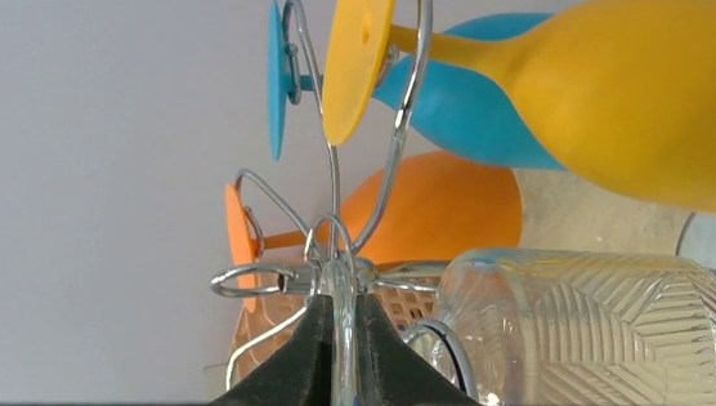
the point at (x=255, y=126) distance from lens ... 0.52 m
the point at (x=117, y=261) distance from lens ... 0.59 m
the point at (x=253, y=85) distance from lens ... 0.49 m
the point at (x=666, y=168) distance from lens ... 0.21 m
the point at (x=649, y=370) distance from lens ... 0.15 m
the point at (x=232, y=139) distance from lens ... 0.53 m
